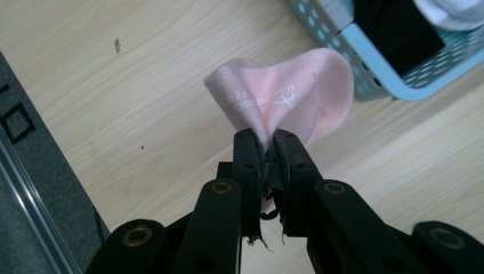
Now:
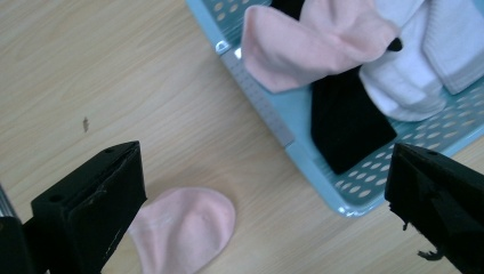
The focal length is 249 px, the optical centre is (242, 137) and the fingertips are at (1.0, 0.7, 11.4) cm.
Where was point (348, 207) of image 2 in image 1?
[410, 89]
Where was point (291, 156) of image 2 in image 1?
[348, 40]
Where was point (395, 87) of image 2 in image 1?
out of view
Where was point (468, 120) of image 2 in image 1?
out of view
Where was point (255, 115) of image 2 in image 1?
[294, 30]
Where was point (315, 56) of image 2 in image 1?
out of view
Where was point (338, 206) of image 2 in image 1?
[401, 91]
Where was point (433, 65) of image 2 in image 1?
out of view
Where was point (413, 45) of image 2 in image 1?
out of view
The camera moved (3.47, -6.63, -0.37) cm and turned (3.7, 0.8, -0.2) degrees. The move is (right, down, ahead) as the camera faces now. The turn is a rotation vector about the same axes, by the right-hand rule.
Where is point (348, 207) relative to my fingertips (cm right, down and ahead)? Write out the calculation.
Match in image 1: (410, 89)
Lens distortion: small
Corrected for the turn = (410, 89) rotated by (-3.7, -0.8, 0.2) degrees = (403, 106)
Disparity in y = 106 - 207 = -101 px
Pixels from centre = 106 - 137 = -31 px
Depth = (focal length * move down - pixels from centre * move ahead) / disparity = (249 * (-6.63) - (-31) * (-0.37)) / (-101) = (-1650.87 - 11.47) / (-101) = -1662.34 / (-101) = 16.5 cm
Right of the camera = (x - centre x) * depth / focal length = (348 - 242) * 16.5 / 249 = 7.0 cm
Down from the camera = (y - centre y) * depth / focal length = (207 - 137) * 16.5 / 249 = 4.6 cm
From the fingertips = (right, down, depth) - fingertips = (7.0, 4.6, 16.5) - (1.0, 0.7, 11.4) = (6.0, 3.9, 5.1) cm
Would the fingertips close on that exact spot? no
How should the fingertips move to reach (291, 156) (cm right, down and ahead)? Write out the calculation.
Match in image 1: (348, 40)
Lens distortion: small
Corrected for the turn = (348, 40) rotated by (-3.7, -0.8, 0.2) degrees = (342, 59)
Disparity in y = 59 - 156 = -97 px
Pixels from centre = 59 - 137 = -78 px
Depth = (focal length * move down - pixels from centre * move ahead) / disparity = (249 * (-6.63) - (-78) * (-0.37)) / (-97) = (-1650.87 - 28.86) / (-97) = -1679.73 / (-97) = 17.3 cm
Right of the camera = (x - centre x) * depth / focal length = (291 - 242) * 17.3 / 249 = 3.4 cm
Down from the camera = (y - centre y) * depth / focal length = (156 - 137) * 17.3 / 249 = 1.3 cm
From the fingertips = (right, down, depth) - fingertips = (3.4, 1.3, 17.3) - (1.0, 0.7, 11.4) = (2.4, 0.6, 5.9) cm
Would the fingertips close on that exact spot? no
